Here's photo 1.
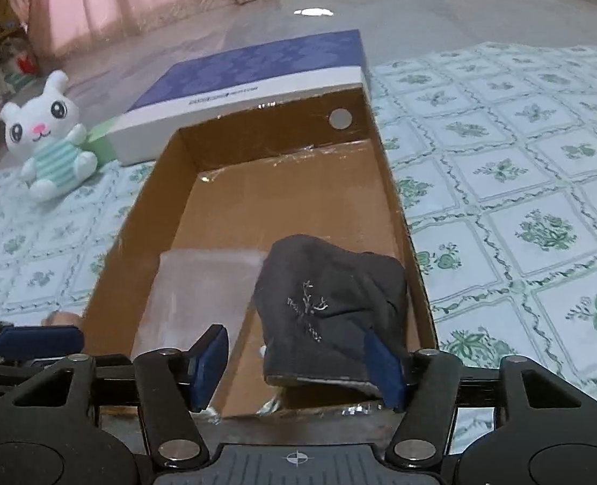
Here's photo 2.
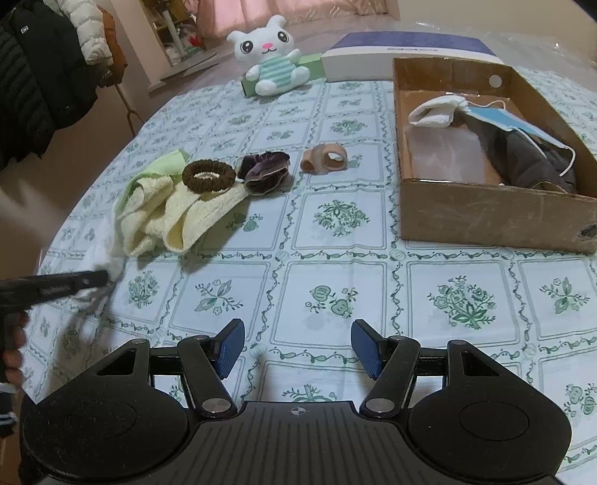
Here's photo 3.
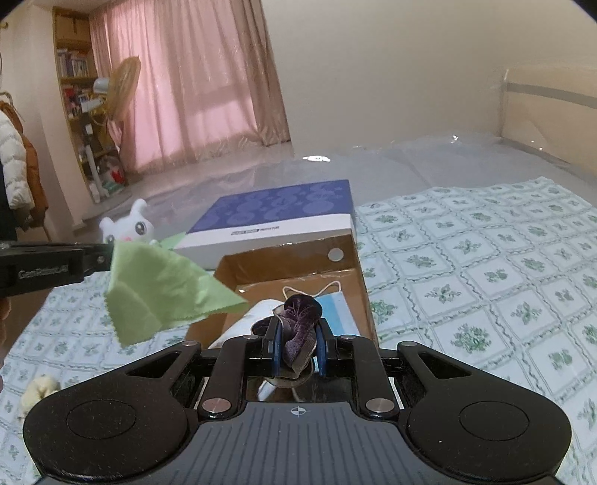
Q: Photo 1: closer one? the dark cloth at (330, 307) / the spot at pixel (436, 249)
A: dark cloth at (330, 307)
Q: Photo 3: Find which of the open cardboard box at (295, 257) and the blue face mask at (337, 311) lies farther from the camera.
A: open cardboard box
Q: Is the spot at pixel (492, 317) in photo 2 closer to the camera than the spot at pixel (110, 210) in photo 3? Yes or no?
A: yes
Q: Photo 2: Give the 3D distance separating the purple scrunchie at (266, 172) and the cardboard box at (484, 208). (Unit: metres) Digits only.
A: 0.205
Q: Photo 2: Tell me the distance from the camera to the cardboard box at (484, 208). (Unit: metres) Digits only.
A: 0.170
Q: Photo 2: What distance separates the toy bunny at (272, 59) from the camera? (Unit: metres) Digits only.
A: 0.441
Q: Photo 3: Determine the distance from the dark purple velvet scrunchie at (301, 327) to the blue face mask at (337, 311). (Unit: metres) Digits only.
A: 0.249
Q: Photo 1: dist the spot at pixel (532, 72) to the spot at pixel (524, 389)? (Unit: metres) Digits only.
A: 0.590
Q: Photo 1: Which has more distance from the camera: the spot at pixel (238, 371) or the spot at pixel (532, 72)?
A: spot at pixel (532, 72)
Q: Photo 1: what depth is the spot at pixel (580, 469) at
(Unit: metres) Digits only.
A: 0.044
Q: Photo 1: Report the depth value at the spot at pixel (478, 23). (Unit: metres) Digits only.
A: 0.736
